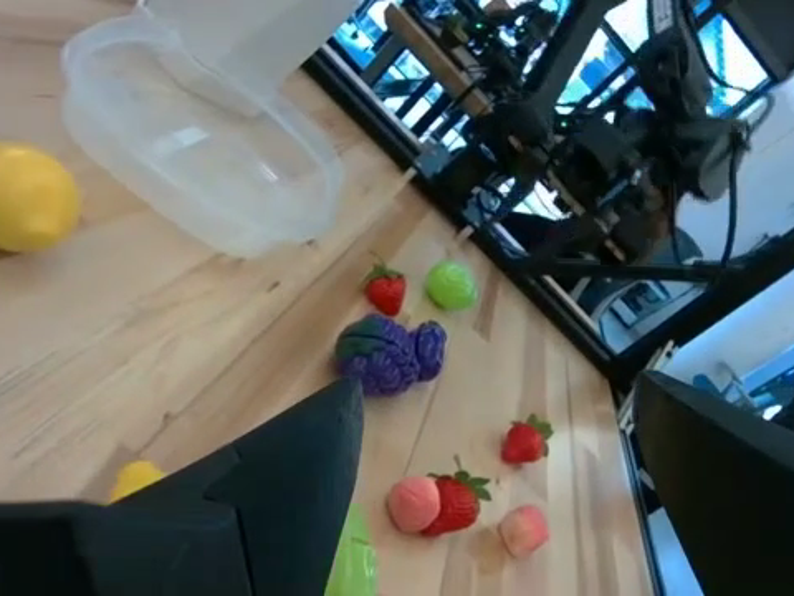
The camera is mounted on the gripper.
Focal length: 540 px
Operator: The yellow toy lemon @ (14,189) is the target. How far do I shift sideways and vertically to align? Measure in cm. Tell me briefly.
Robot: About 18.3 centimeters to the left and 2.6 centimeters up.
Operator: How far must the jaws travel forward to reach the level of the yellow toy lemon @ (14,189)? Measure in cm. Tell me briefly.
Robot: Roughly 11.7 centimeters.
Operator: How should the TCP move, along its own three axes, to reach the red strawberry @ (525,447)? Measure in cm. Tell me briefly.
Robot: 5.3 centimeters to the right, 20.4 centimeters down and 27.4 centimeters forward from the fingertips.
